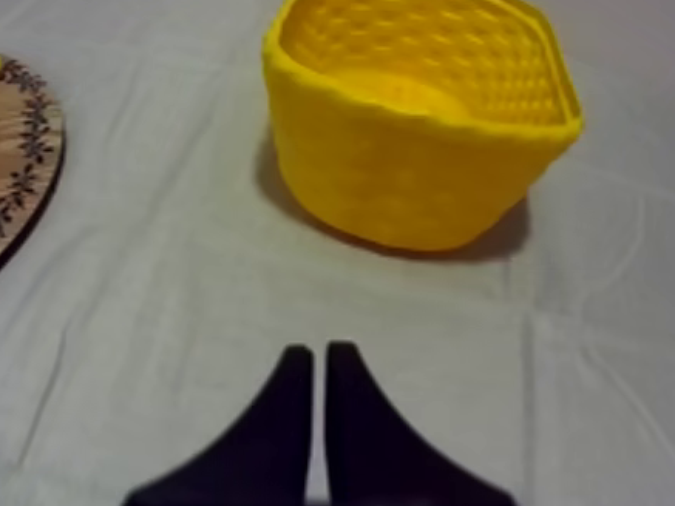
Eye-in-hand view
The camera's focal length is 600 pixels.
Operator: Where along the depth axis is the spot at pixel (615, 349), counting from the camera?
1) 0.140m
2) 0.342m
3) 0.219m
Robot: 2)
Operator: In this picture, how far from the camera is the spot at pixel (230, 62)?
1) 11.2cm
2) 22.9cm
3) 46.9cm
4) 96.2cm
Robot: 3)
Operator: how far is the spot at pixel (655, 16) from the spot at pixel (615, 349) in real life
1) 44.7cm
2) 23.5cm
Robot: 1)
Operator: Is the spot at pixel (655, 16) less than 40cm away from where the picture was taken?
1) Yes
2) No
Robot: 2)
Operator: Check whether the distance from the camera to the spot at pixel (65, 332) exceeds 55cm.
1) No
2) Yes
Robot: 1)
